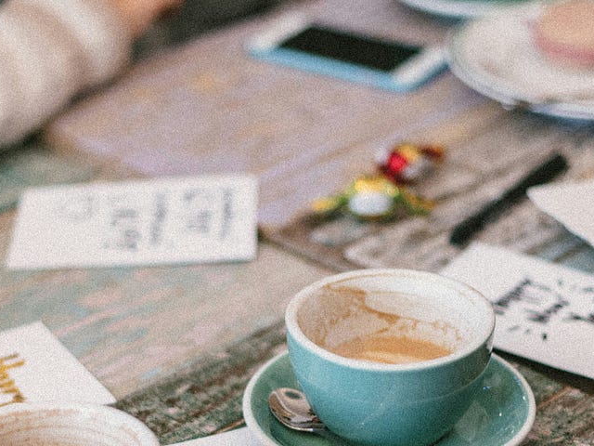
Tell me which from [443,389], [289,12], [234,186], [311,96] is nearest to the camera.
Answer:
[443,389]

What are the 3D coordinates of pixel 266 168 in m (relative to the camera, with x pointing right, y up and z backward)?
(-0.03, 0.06, -1.21)

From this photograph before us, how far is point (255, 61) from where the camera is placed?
1.48 metres

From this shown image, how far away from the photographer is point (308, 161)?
1.23m

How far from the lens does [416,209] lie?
109 cm

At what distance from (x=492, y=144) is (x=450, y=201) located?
14 cm

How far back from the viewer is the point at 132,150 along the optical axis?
1272 mm

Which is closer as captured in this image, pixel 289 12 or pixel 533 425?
pixel 533 425

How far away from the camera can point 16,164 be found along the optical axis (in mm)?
1259

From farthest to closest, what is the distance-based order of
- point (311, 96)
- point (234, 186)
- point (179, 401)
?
point (311, 96), point (234, 186), point (179, 401)

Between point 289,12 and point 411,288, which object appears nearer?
point 411,288

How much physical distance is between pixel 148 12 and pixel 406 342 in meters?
0.86

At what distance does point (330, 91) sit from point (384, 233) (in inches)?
14.3

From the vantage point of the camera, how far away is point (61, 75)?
132 cm

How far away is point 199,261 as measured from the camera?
1034 millimetres

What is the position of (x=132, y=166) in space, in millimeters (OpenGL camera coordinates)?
(-173, 59, -1238)

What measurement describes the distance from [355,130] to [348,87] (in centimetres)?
12

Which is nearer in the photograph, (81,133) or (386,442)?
(386,442)

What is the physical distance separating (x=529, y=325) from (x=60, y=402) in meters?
0.40

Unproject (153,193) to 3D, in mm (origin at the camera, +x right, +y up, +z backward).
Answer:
(-142, 29, -1166)

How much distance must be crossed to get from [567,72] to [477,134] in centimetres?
18

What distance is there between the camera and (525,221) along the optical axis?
3.57ft

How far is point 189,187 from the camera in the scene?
1.17m
